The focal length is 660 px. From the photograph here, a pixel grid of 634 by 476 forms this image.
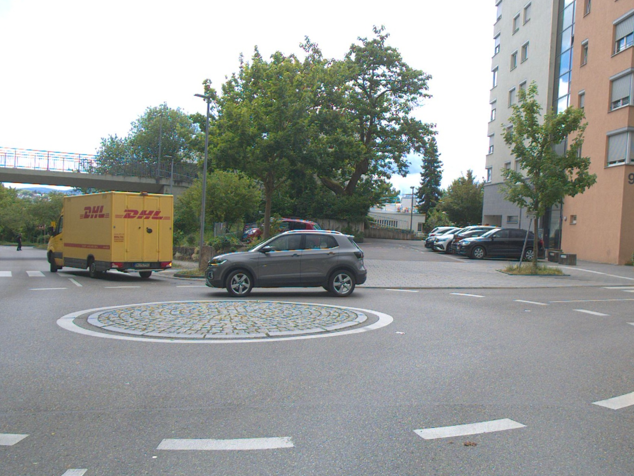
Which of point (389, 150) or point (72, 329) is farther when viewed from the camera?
point (389, 150)

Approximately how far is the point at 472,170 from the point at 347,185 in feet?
47.5

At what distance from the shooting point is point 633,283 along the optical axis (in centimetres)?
2014

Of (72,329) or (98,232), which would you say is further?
(98,232)

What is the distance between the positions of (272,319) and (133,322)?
2.26 metres

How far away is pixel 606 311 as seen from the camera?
13.5 meters

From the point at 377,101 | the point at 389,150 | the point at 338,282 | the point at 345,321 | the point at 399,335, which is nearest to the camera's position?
the point at 399,335

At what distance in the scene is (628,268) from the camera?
27.4 meters

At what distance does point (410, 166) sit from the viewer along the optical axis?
2119 inches

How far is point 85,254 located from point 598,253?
25684 millimetres

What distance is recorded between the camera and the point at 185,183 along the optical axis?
48.8 metres

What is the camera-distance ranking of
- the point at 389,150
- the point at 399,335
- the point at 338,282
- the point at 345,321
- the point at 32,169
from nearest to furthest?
the point at 399,335
the point at 345,321
the point at 338,282
the point at 32,169
the point at 389,150

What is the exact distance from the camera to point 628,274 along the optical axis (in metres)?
23.7

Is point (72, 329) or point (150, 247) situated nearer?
point (72, 329)

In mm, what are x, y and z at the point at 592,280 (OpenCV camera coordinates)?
(8913, 1291, 21142)

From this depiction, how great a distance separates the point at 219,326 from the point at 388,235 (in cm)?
4733

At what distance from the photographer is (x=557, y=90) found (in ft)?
142

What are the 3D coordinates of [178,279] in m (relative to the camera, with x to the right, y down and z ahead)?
(-4.71, 1.34, 22.61)

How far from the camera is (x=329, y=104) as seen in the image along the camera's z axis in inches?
1115

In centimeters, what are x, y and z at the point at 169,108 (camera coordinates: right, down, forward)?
(-1298, -1090, 5834)

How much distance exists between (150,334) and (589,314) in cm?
844

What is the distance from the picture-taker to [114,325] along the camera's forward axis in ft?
34.7

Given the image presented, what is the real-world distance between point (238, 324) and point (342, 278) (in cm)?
609
